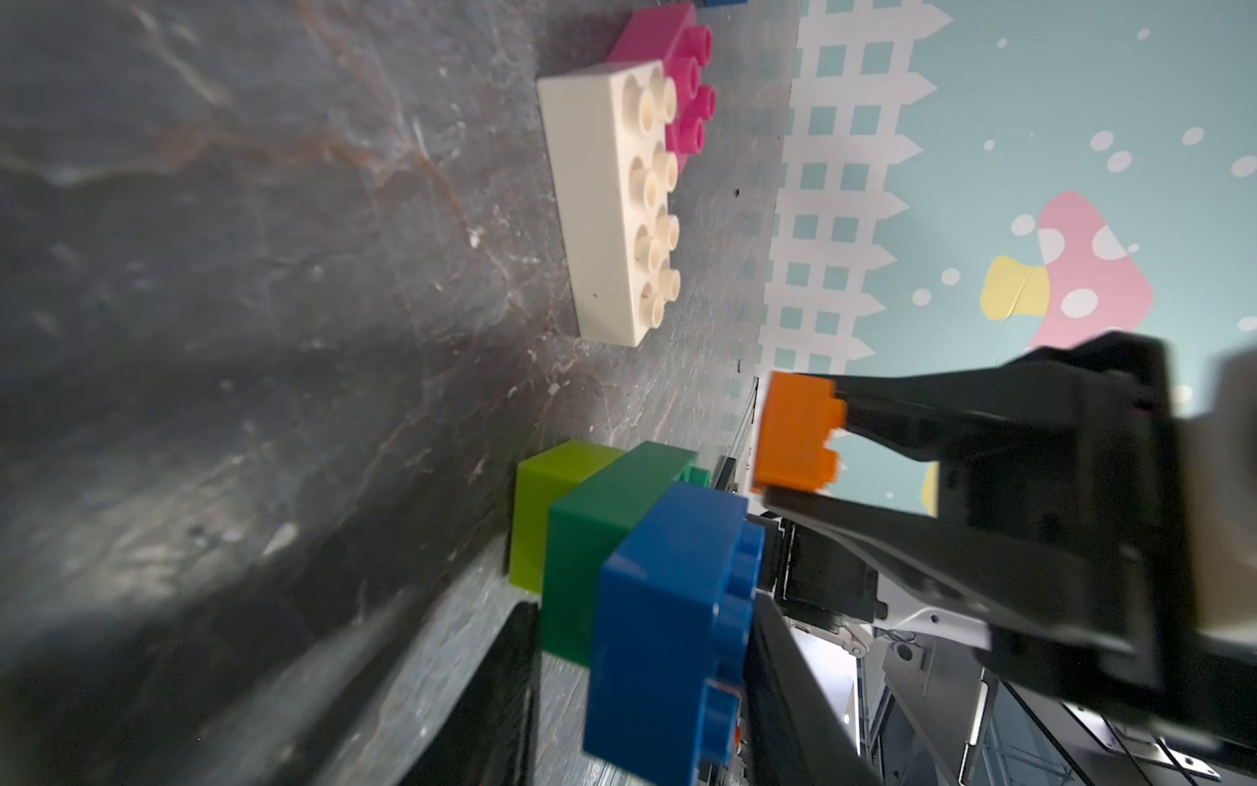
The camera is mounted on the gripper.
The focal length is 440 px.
How long do you think the orange brick located at (805, 413) is? Reply in plain English.
Roughly 3.7 cm at its longest.
closer to camera: the lime brick located at (552, 473) or the orange brick located at (805, 413)? Reply in plain English.
The lime brick is in front.
I want to know how far the blue brick located at (678, 577) is from the camera. Reply in plain English.
It's roughly 8.3 cm from the lens.
